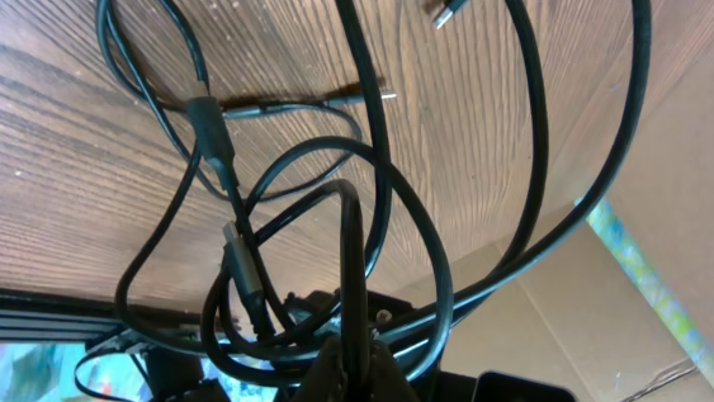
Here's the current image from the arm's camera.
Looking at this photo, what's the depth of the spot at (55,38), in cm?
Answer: The depth is 18.5 cm.
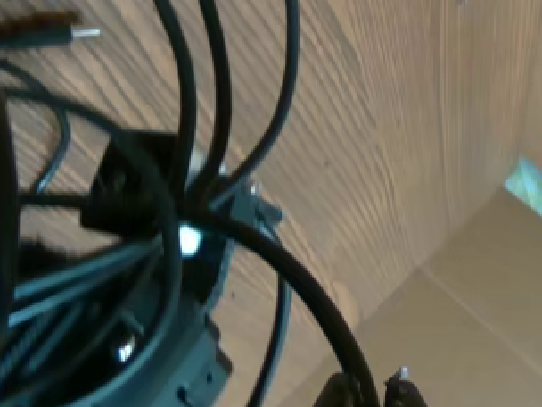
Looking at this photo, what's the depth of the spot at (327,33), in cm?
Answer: The depth is 42.1 cm.
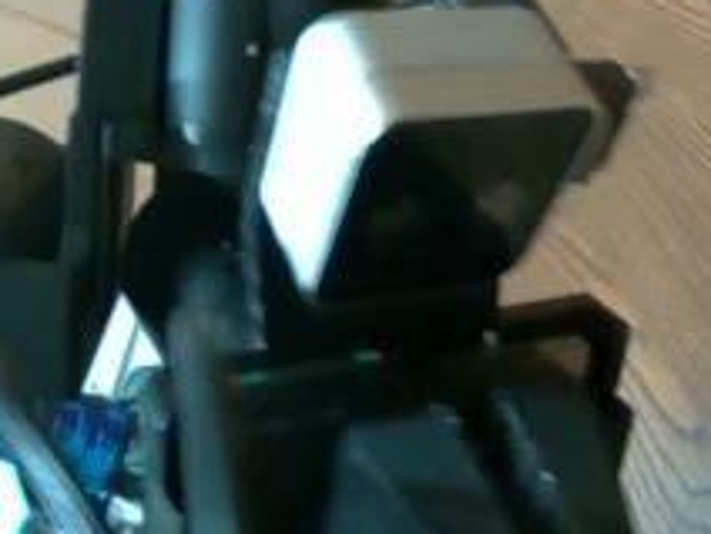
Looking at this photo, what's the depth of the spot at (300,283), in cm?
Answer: The depth is 18.2 cm.
